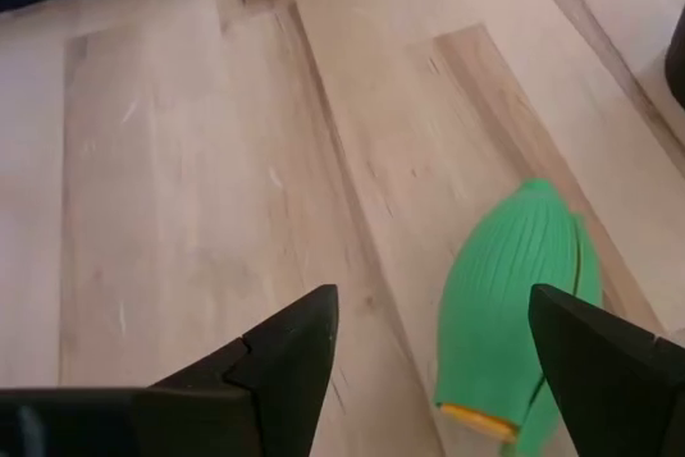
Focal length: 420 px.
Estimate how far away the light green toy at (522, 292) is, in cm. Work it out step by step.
Real span ≈ 8.3 cm
Edges: (475, 426), (557, 196)
Apparent span = √((557 - 475)² + (426 - 196)²) = 244 px
Distance = focal length · real span / apparent span = 420 · 8.3 / 244 = 14.3 cm
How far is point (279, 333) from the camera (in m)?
0.075
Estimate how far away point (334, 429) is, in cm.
15.0
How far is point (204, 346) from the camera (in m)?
0.167
